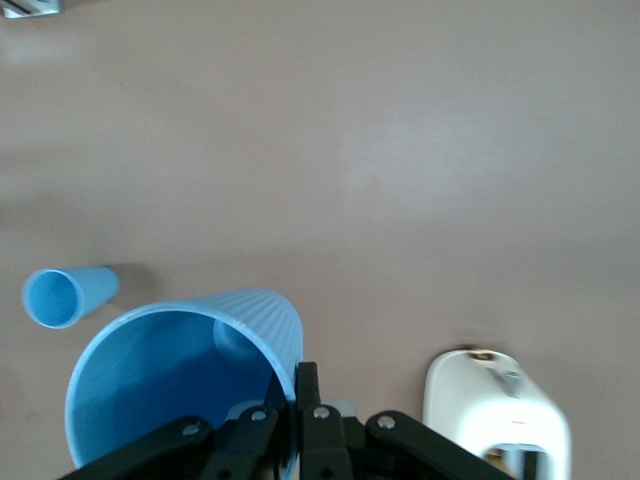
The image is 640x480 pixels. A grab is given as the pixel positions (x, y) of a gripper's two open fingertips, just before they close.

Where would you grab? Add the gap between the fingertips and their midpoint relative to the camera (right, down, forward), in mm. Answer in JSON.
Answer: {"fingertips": [[63, 262], [79, 323]], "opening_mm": 90, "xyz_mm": [-360, 74, 550]}

